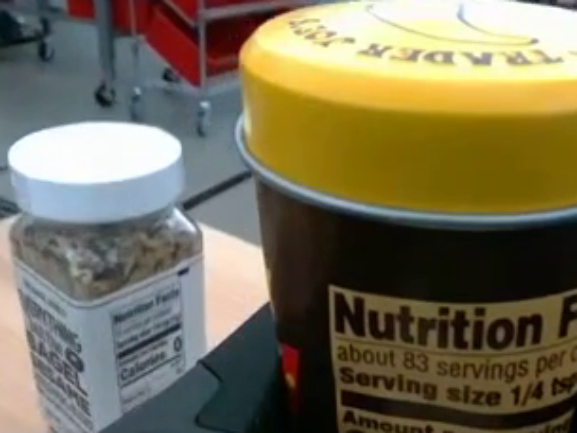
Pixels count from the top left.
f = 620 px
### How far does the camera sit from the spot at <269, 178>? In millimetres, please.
approximately 62 millimetres

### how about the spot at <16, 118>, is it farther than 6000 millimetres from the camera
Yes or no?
no

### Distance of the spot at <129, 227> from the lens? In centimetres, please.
approximately 17.5 centimetres

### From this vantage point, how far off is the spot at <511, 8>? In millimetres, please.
approximately 71 millimetres

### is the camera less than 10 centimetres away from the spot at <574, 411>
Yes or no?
yes

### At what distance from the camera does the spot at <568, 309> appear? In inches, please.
approximately 2.4 inches

